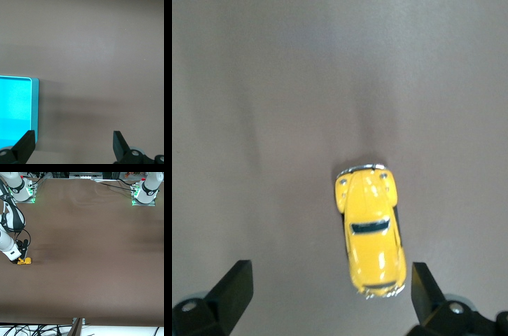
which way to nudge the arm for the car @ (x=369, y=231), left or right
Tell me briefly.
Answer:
My answer: right.
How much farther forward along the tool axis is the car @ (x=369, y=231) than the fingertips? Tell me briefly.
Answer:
0.030 m in the pointing direction.
